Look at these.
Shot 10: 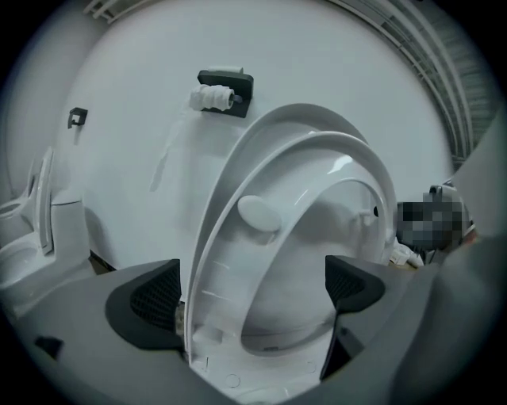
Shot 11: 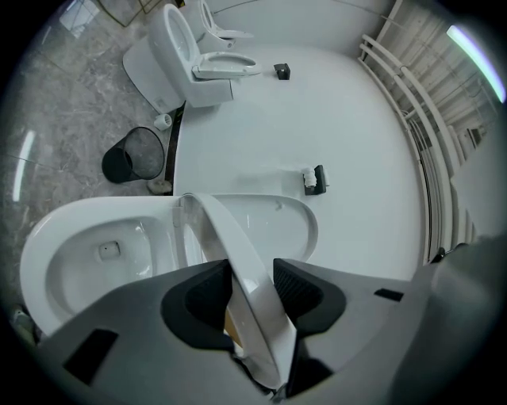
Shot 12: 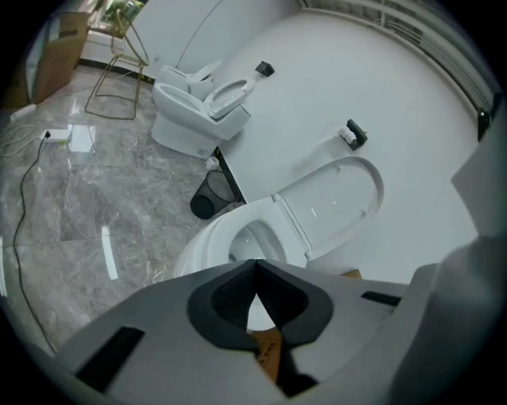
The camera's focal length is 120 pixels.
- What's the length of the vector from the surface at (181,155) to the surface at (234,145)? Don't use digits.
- Fifty-two centimetres.
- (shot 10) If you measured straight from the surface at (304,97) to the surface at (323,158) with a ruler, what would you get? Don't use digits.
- Forty centimetres.
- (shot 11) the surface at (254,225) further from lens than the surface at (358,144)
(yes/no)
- No.
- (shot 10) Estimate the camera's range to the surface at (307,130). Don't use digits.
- Eighteen centimetres.
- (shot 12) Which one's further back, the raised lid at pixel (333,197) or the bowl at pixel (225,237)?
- The raised lid.
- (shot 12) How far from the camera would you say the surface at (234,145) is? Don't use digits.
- One hundred twelve centimetres.
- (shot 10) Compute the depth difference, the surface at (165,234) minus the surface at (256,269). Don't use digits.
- Thirty-one centimetres.
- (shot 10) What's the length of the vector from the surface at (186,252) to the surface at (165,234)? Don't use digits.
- Twelve centimetres.
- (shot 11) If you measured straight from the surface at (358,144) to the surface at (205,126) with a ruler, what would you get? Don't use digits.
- One hundred twenty-one centimetres.
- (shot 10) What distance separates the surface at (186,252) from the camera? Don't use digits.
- Forty-four centimetres.
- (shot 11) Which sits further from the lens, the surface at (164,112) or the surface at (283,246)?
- The surface at (164,112).
